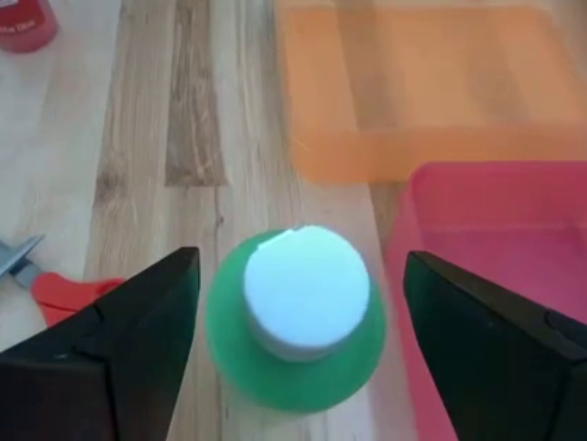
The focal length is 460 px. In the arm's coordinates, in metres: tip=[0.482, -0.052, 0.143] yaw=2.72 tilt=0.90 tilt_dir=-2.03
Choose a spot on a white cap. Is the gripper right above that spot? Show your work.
White cap: pixel (301, 292)
Where the gripper would land: (306, 268)
Offset right in the picture: about -0.002 m
Offset up in the picture: about -0.010 m
Picture right, in the arm's axes = (cos(yaw), sin(yaw)) = (cos(2.72), sin(2.72)) = (-0.912, 0.409)
Picture up, in the arm's axes = (-sin(yaw), cos(yaw)) = (-0.409, -0.912)
Move = offset right * picture right + offset up * picture up = -0.002 * (-0.912, 0.409) + (-0.010) * (-0.409, -0.912) = (0.006, 0.008) m
Target = tip + move = (0.482, -0.052) + (0.006, 0.008) = (0.488, -0.044) m
Length of the move = sqrt(0.006^2 + 0.008^2) = 0.010 m
Lined up (within 0.02 m)? 0.010 < 0.02, so yes
